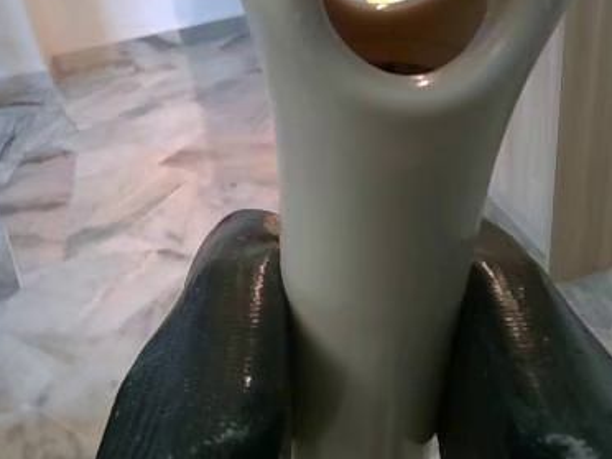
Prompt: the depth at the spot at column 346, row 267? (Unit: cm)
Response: 6.6 cm.

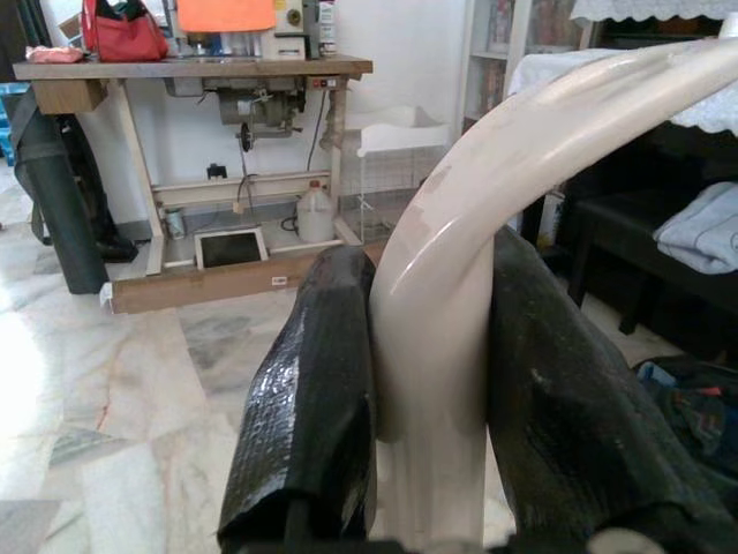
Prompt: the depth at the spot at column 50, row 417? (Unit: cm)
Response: 109.8 cm.

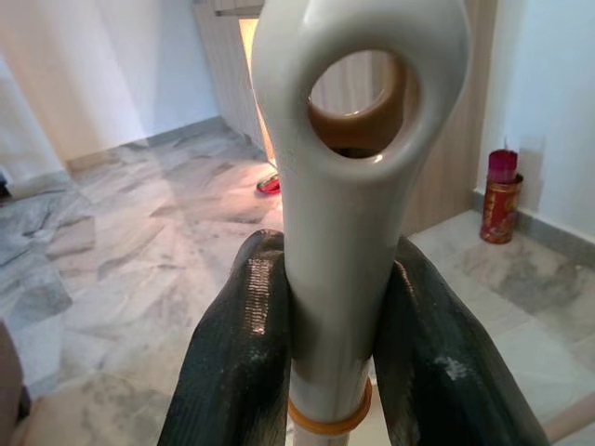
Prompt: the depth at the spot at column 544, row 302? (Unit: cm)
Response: 100.9 cm.

